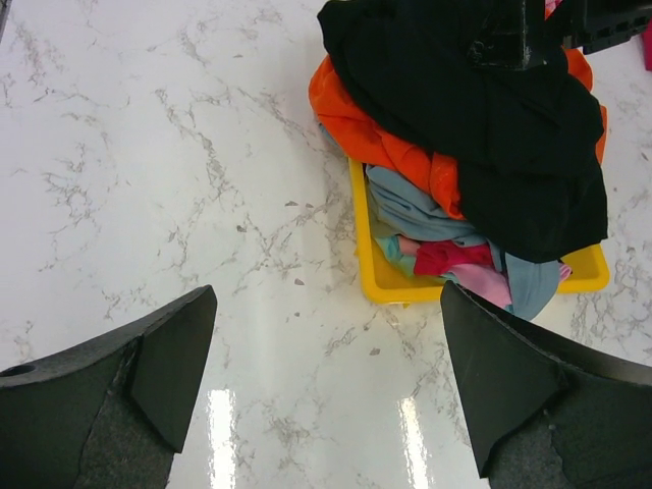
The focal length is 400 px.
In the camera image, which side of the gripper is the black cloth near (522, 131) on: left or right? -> right
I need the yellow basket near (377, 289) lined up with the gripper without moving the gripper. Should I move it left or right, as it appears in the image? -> left
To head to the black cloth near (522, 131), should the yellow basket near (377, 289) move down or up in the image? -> up
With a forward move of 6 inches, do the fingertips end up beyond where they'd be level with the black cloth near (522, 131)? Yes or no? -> no
